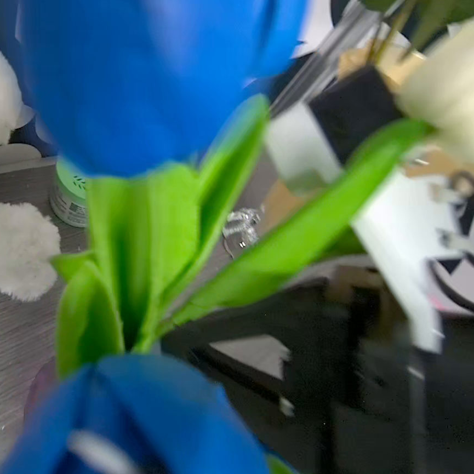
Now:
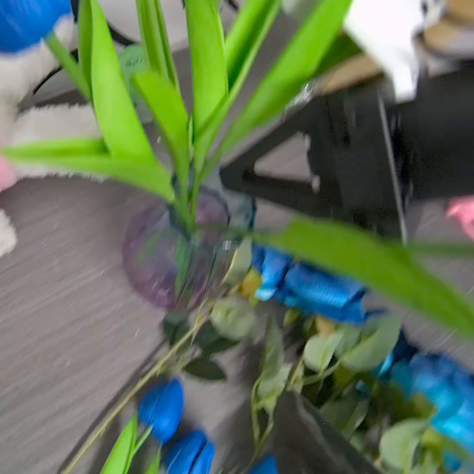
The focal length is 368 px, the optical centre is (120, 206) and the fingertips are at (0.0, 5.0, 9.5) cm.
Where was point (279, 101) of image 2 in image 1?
[260, 288]
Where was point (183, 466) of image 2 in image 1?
out of view
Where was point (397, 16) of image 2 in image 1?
[414, 235]
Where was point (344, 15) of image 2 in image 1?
[356, 212]
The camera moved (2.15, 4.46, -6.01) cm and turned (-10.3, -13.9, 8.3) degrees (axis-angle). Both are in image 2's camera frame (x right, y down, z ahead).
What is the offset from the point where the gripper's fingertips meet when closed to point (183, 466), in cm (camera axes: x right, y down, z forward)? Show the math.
Same point in image 1: out of view, so can't triangulate
Depth by eye: about 28.0 cm
Right of the camera: about 4.7 cm
Down from the camera: about 18.5 cm
From the fingertips = (right, down, depth) - fingertips = (4.7, 18.5, 28.0) - (0.0, 5.0, 9.5) = (4.7, 13.5, 18.5) cm
If I closed now, would that point be between the fingertips? no
